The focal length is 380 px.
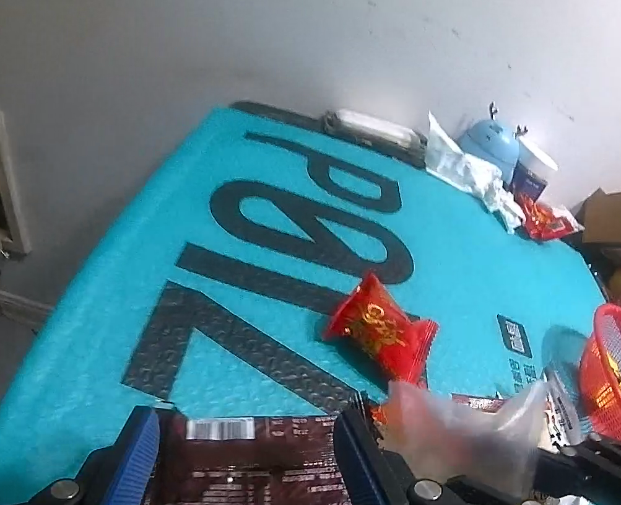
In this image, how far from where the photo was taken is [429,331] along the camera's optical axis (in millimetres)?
223

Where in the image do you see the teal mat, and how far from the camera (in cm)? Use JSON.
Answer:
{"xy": [294, 246], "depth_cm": 27.8}

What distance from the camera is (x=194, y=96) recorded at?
1.690 ft

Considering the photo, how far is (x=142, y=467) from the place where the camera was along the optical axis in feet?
0.273

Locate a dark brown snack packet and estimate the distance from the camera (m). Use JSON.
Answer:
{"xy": [254, 472], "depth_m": 0.124}

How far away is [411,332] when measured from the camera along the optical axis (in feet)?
0.690

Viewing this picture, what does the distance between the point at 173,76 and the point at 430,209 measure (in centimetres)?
39.6

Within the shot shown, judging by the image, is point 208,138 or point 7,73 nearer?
point 208,138

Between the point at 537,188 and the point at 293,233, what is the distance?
16.91 inches

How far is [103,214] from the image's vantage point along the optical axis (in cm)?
65.2

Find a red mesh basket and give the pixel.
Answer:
(613, 345)

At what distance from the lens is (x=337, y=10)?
43.4 cm

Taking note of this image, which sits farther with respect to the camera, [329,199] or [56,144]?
[56,144]

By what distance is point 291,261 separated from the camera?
0.872 ft

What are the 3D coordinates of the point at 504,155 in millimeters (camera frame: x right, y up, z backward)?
(271, 142, -470)

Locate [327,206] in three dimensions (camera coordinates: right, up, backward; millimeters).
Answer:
(16, 40, -334)

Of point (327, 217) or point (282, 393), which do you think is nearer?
point (282, 393)

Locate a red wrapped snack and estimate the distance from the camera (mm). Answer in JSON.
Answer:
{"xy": [384, 329], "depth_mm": 209}

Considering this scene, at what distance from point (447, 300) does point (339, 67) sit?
0.353 m

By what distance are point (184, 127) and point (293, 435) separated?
1.719 feet

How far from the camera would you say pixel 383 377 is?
0.718 ft
